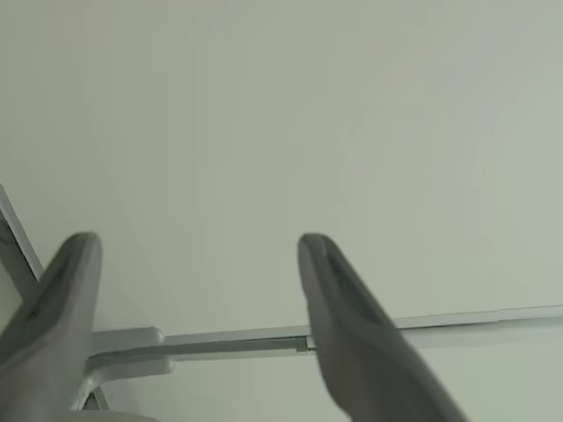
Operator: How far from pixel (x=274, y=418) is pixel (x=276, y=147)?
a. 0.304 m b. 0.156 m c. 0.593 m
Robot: c
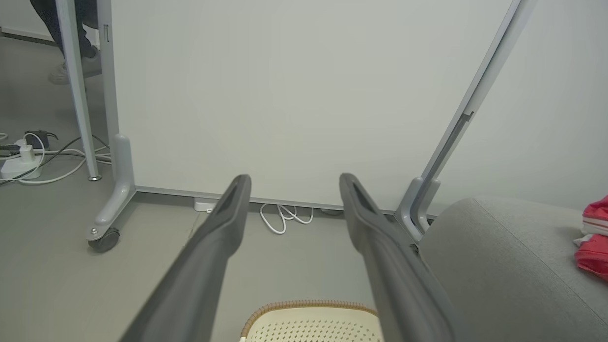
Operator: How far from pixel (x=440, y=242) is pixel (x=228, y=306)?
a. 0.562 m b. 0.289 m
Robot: a
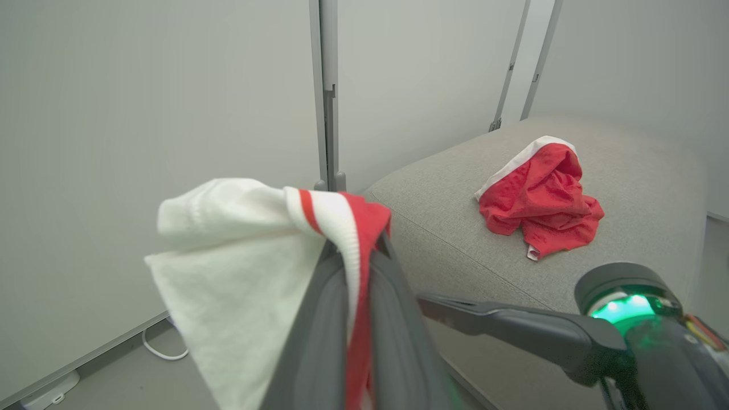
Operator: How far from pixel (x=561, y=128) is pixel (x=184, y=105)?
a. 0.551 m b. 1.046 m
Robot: b
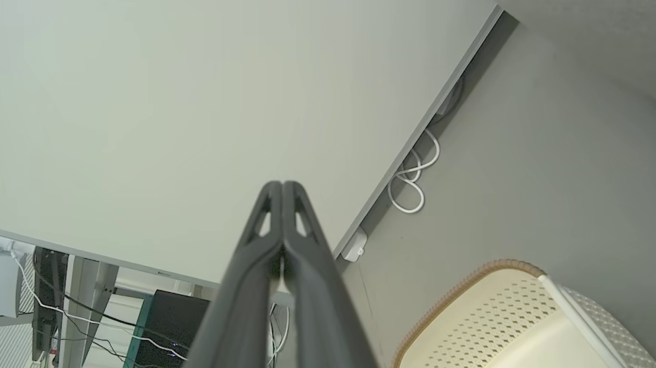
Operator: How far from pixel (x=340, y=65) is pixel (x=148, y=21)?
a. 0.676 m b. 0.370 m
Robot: b
